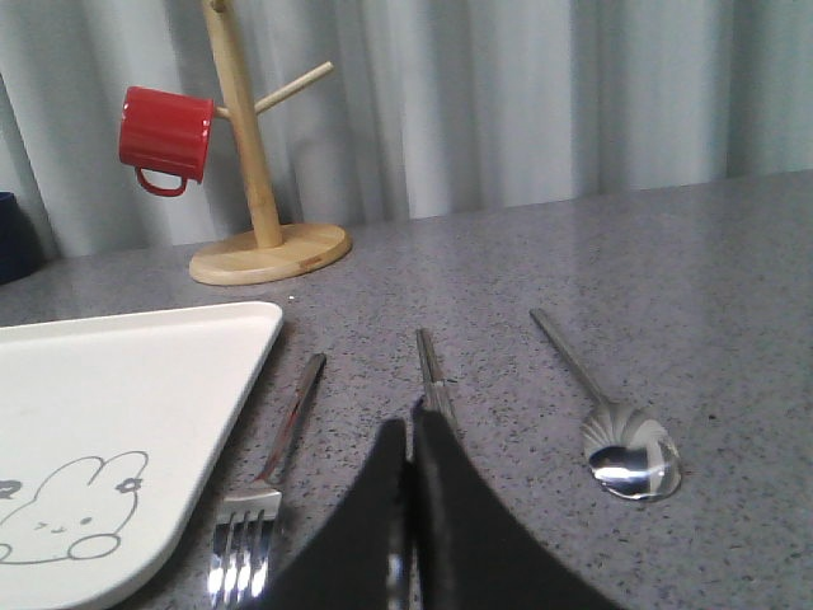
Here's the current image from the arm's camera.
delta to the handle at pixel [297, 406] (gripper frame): left by 60 millimetres, down by 103 millimetres, forward by 191 millimetres
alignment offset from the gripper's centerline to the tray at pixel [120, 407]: left by 164 millimetres, down by 115 millimetres
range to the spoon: 255 millimetres
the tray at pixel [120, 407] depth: 355 millimetres
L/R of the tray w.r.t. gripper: left
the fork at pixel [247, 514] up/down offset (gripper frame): down by 94 millimetres
